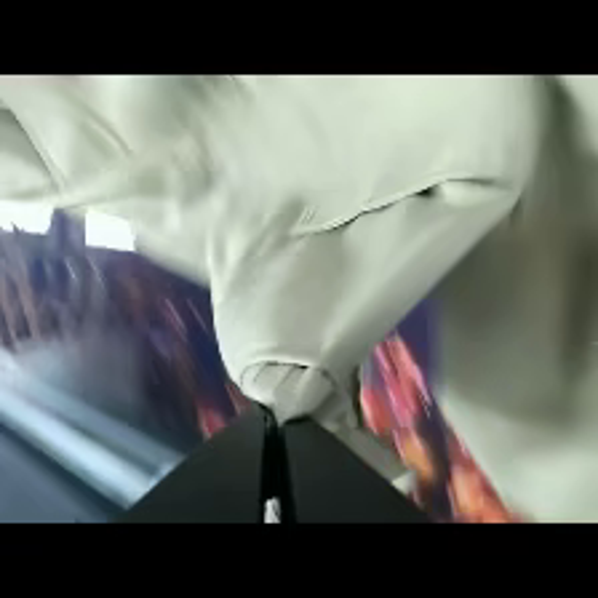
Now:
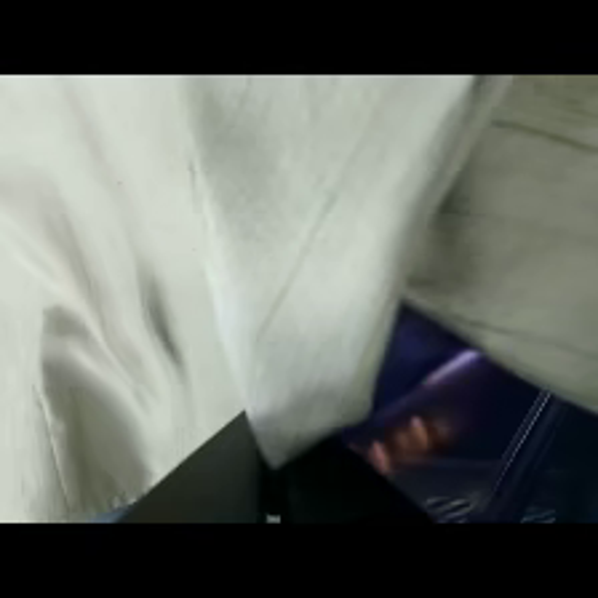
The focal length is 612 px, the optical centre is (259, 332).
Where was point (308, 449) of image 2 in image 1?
on the gripper
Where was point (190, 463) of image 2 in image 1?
on the gripper
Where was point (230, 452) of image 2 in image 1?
on the gripper
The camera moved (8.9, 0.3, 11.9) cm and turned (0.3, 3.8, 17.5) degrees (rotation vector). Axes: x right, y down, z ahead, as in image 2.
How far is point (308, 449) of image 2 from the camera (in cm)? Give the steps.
In image 1: it moves with the camera, so can't triangulate
Estimated depth ~ 12.8 cm
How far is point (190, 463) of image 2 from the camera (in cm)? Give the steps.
In image 1: it moves with the camera, so can't triangulate
Estimated depth ~ 12.0 cm
